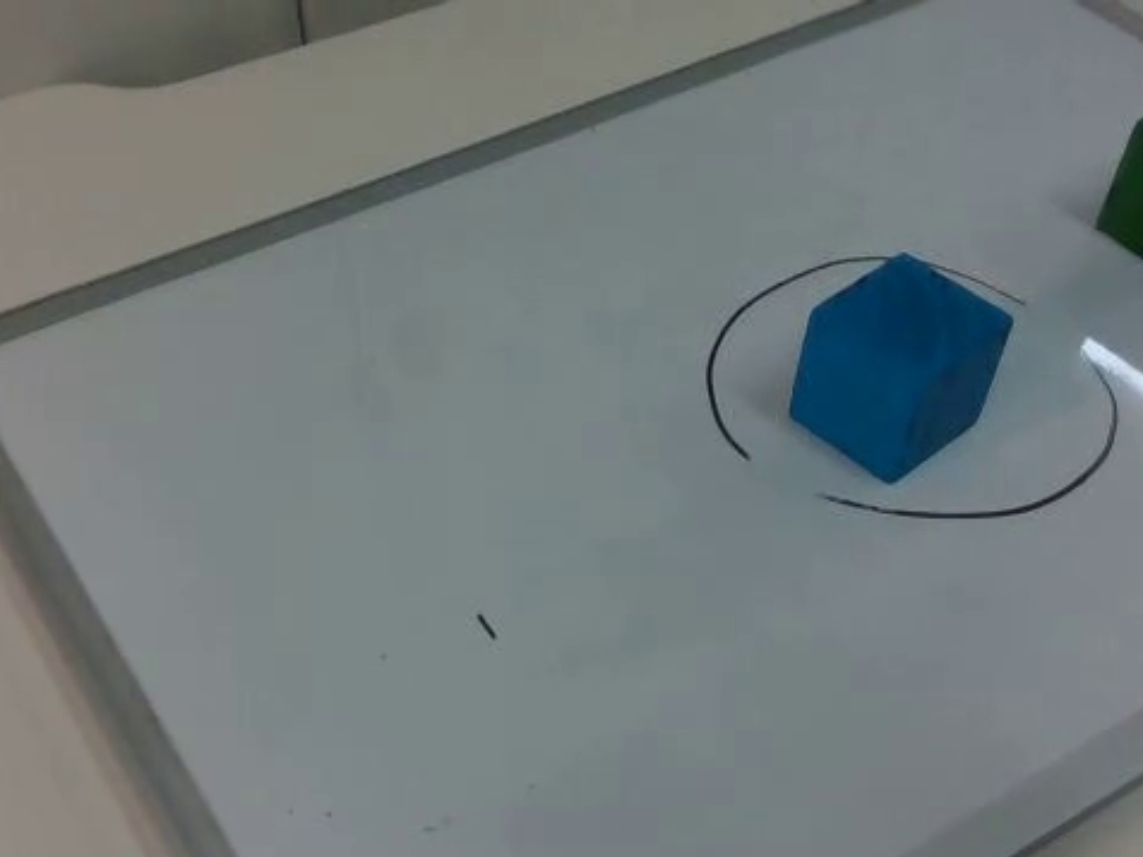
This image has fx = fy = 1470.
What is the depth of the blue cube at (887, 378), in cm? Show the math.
True size ≈ 6.8 cm
Edges: (844, 451), (947, 278)
Size in pixels = √((947 - 844)² + (451 - 278)²) = 201 px
Distance = focal length · true size / size in pixels = 1470 · 6.8 / 201 = 49.7 cm
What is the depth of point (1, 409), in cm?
55.1
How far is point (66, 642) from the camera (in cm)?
48.1
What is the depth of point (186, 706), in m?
0.46
